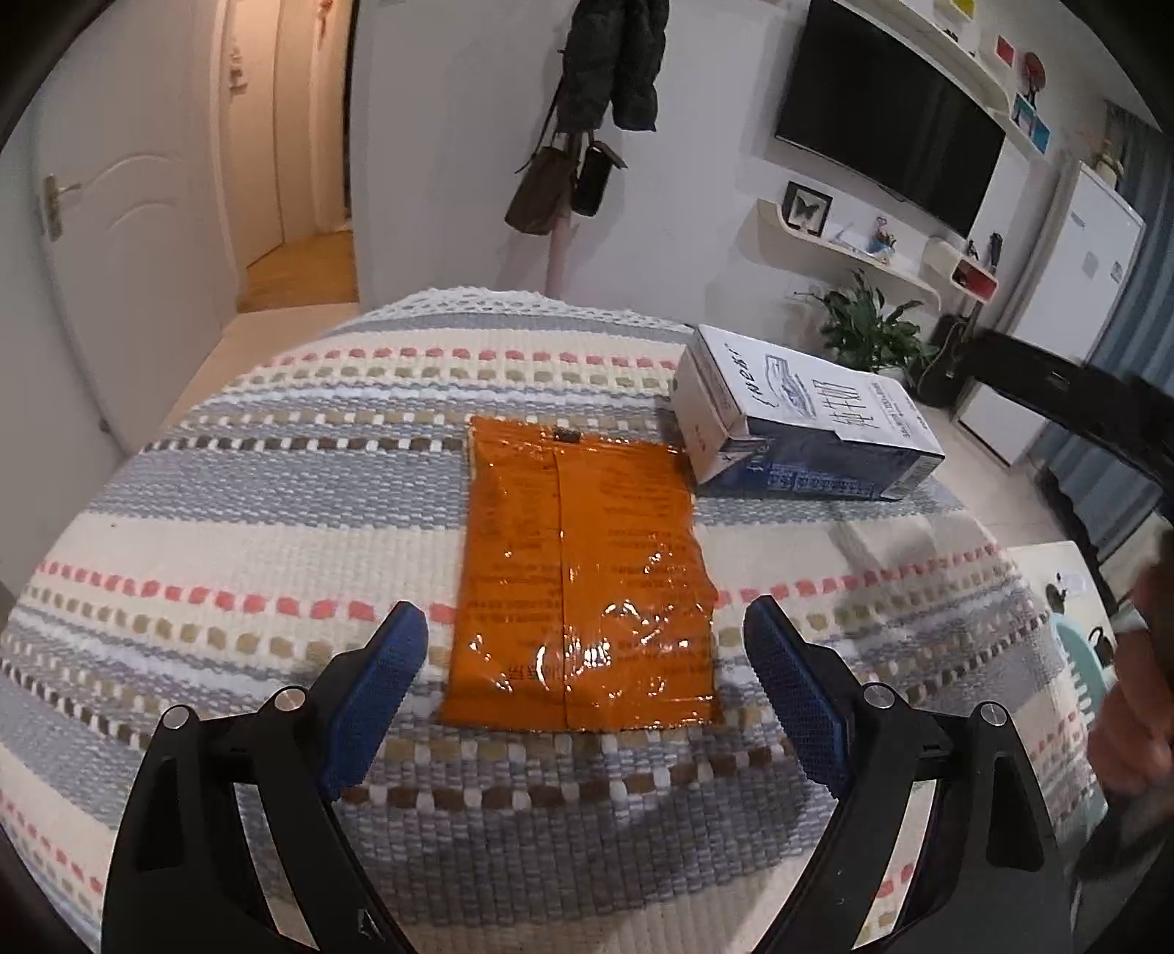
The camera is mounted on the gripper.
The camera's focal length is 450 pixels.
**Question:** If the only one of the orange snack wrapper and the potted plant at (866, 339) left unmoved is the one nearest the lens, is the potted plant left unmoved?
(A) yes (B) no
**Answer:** (B)

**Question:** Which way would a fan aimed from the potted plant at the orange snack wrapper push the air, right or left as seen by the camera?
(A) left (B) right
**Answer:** (A)

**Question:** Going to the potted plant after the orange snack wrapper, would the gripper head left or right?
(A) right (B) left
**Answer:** (A)

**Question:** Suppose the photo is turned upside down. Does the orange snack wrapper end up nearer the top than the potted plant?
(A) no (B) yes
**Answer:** (B)

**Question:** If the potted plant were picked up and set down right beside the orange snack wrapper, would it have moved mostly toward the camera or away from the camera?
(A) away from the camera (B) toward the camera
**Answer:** (B)

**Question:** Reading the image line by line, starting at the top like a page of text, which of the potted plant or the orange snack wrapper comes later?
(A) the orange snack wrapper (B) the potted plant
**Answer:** (A)

